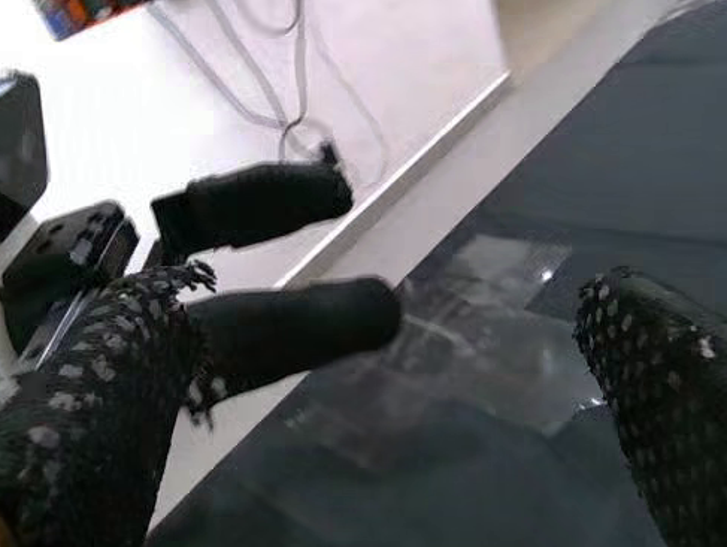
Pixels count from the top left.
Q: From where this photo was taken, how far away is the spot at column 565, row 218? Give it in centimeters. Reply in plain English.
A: The spot at column 565, row 218 is at a depth of 30.5 cm.
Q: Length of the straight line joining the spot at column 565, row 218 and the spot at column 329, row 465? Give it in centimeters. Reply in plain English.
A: The 3D distance between the spot at column 565, row 218 and the spot at column 329, row 465 comes to 17.1 cm.
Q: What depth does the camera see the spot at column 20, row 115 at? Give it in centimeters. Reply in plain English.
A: Relative to the camera, the spot at column 20, row 115 sits at a depth of 15.5 cm.
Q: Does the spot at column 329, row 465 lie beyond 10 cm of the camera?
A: Yes.
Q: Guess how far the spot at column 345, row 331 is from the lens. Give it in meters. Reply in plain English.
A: The spot at column 345, row 331 is at a depth of 0.134 m.
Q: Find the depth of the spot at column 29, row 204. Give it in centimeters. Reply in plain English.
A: From the viewpoint of this photo, the spot at column 29, row 204 is 16.7 cm away.
